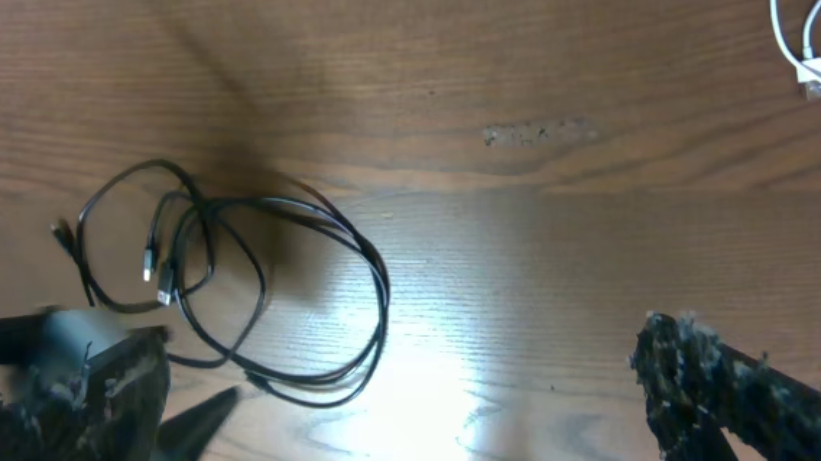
Only counting the approach direction, the connector located at (813,87) is forward of the fingertip plane by 9.5 in.
To line the gripper up with the connector located at (813,87), it should move 11.0 in right and 0.4 in up.
